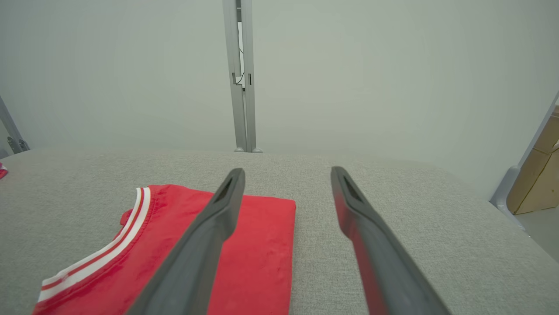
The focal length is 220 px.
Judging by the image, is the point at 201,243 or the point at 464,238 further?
the point at 464,238

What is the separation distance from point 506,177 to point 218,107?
1.079m

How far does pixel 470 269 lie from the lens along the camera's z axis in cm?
23.9

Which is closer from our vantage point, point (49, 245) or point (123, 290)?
point (123, 290)

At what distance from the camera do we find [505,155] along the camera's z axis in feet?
2.375

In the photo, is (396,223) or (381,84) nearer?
(396,223)

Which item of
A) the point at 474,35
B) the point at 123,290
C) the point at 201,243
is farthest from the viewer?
the point at 474,35

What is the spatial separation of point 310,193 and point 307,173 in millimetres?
67

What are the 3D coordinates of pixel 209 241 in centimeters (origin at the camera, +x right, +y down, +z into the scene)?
(-2.3, 2.8, 7.1)

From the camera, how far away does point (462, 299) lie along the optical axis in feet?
0.685

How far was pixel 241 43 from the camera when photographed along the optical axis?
0.652m

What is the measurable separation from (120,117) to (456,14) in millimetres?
1133

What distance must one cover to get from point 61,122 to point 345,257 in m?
1.147

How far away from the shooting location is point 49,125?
84.0 cm

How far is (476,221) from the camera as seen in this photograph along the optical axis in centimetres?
31.1

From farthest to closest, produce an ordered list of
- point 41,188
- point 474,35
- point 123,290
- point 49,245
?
point 474,35
point 41,188
point 49,245
point 123,290

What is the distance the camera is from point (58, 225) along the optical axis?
27.4 cm

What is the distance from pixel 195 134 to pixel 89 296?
673 mm

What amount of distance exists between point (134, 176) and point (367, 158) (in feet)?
1.546

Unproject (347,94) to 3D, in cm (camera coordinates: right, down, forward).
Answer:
(21.8, -19.8, 68.6)

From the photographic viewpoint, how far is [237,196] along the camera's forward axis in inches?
3.73

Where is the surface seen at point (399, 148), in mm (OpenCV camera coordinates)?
(422, -28, 752)

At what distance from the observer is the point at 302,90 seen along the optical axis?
2.274ft
